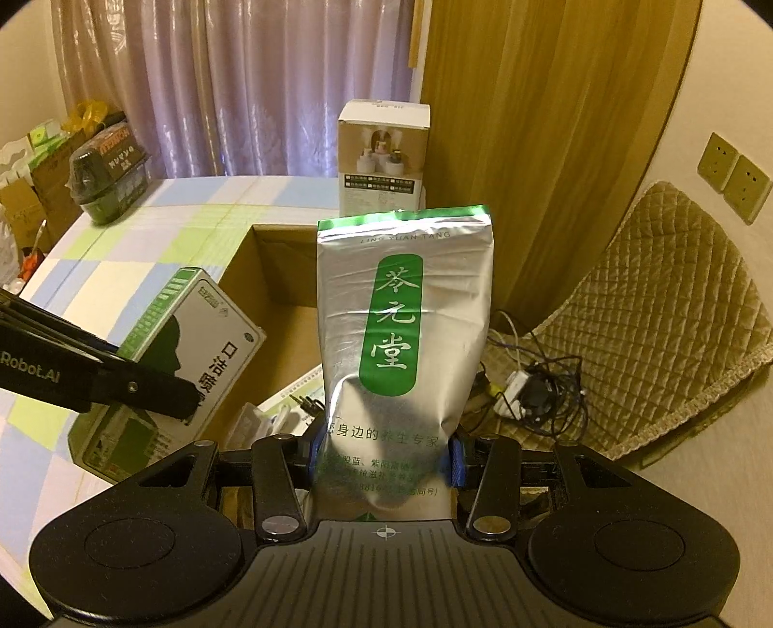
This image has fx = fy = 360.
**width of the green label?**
0.7 inches

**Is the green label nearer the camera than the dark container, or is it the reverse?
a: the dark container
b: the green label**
b

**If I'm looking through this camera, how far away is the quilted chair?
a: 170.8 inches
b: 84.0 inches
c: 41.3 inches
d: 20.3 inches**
d

